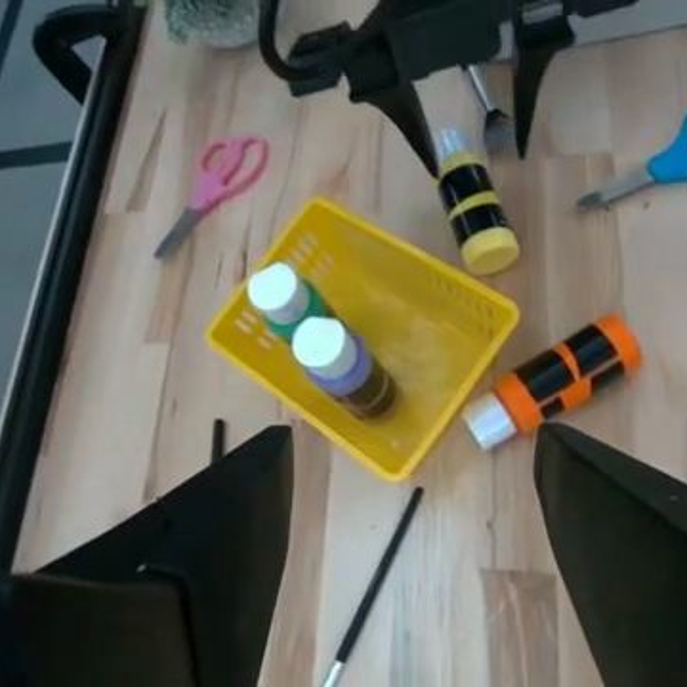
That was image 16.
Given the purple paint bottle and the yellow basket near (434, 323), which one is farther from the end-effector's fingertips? The yellow basket
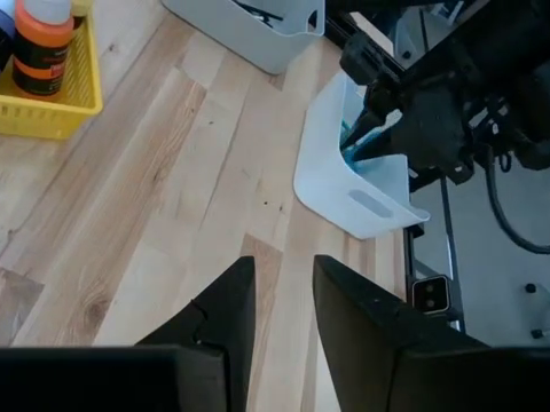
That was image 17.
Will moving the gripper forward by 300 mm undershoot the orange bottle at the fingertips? No
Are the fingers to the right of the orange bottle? Yes
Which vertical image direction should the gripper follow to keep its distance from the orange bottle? Down
